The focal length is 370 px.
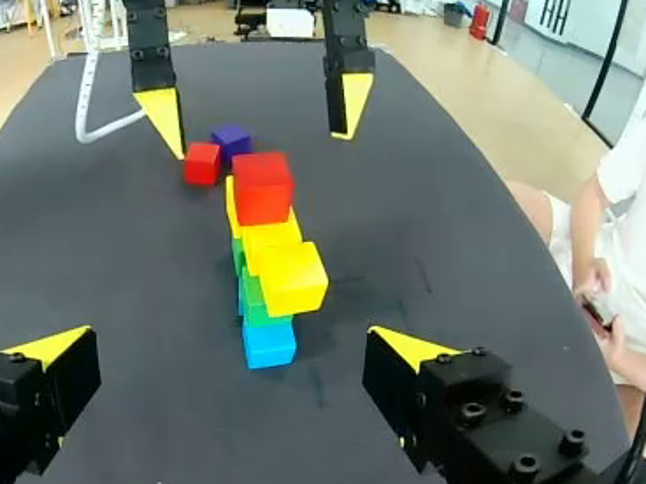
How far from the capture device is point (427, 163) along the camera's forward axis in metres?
0.44

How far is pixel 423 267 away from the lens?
0.33m

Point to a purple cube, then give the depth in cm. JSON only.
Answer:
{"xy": [232, 142], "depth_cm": 36.2}

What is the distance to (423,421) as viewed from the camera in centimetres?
7.4

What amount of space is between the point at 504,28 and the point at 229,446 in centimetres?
492.7

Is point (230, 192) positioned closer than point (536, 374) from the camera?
Yes

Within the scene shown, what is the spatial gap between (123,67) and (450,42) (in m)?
3.76

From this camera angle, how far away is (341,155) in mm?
421

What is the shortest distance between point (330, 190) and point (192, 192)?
0.14 m

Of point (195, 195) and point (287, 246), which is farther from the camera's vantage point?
point (195, 195)

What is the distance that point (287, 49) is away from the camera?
612 millimetres

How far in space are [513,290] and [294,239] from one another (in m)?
0.24

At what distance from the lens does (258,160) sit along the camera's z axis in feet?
0.68

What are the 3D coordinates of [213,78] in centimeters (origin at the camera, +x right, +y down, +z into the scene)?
(-16.0, -24.9, 50.6)

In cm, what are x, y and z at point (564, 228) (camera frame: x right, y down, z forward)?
(54.3, -1.2, 70.0)

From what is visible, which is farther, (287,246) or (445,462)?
(287,246)

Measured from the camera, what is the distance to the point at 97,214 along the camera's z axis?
1.001ft

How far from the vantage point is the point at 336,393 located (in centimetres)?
24.4
